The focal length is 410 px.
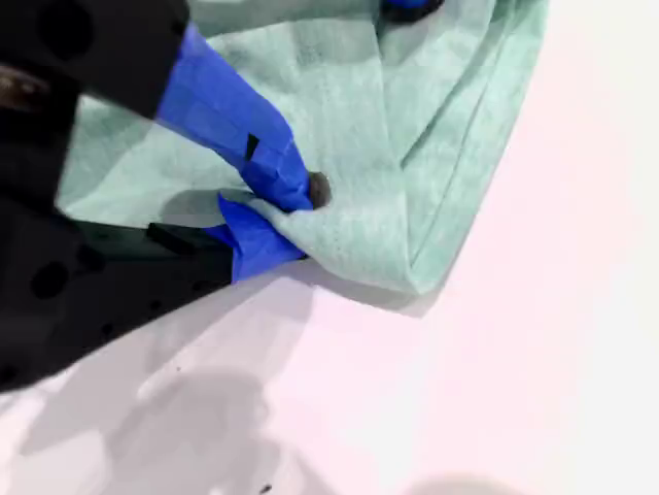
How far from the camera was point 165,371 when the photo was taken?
136 millimetres

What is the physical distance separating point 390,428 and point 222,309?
0.223ft

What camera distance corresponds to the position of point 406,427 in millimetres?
127

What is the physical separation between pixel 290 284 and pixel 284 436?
49 millimetres

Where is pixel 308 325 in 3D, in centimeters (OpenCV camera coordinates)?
(-0.8, 2.4, 13.7)

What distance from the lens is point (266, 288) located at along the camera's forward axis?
14.2 centimetres

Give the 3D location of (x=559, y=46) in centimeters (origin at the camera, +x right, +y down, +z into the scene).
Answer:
(9.3, -8.5, 16.5)

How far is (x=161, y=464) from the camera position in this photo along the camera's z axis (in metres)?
0.127

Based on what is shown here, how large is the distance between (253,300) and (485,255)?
3.26 inches

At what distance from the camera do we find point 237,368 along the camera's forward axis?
135 millimetres

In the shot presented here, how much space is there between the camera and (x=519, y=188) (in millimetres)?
150

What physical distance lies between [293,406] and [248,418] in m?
0.015

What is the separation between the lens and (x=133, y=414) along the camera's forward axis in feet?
0.436

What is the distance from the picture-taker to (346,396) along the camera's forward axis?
0.130 m

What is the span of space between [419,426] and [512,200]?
86 millimetres

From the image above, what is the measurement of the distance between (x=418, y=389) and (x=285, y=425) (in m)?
0.044

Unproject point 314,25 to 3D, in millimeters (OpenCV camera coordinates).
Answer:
(-7, -83, 147)

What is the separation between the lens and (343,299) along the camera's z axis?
139 millimetres
